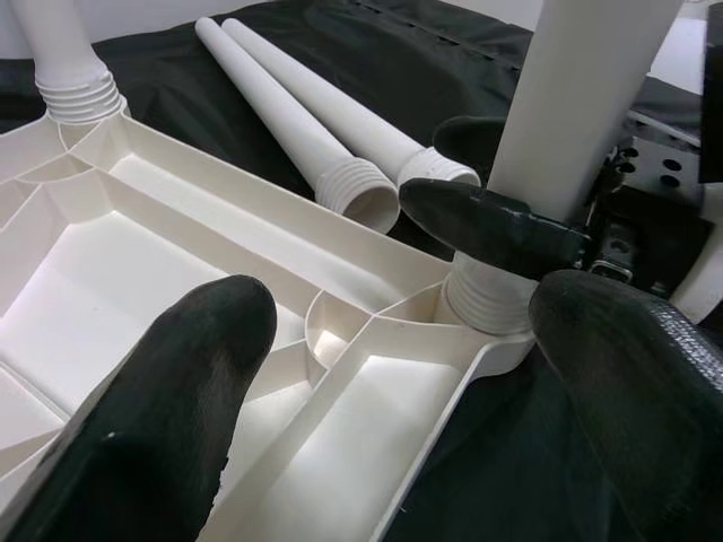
What depth does the camera see the surface at 353,17 at? Tell me briefly. Answer: 54.5 cm from the camera.
how far away is the surface at 589,22 from the camera in this shot
Tell me briefly. Answer: Roughly 13.0 cm from the viewpoint.
From this vantage point, how far off is the surface at 359,269? Answer in a sentence. Answer: The surface at 359,269 sits about 25.5 cm away.
what is the distance from camera to the surface at 202,192 minus the distance to the surface at 620,381
Tell me briefly. Answer: Just about 21.5 cm.
What's the camera's distance to the surface at 658,313? Tell me briefly. Answer: 7.0 cm.
